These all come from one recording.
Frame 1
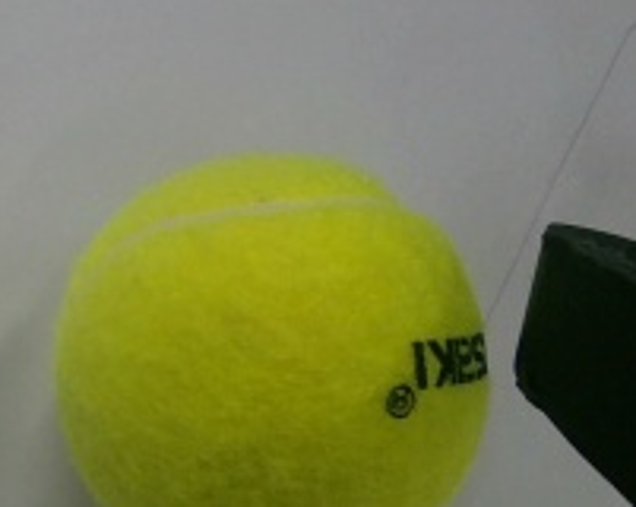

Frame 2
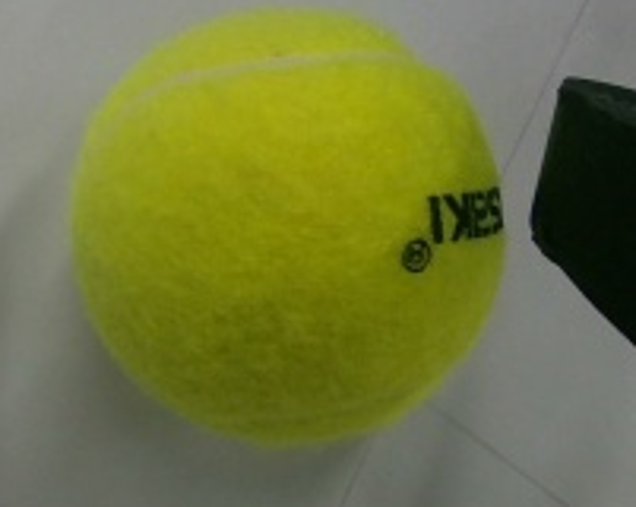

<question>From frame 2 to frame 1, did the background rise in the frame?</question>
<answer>no</answer>
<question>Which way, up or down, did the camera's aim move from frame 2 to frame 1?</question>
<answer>up</answer>
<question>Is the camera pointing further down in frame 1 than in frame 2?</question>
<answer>no</answer>
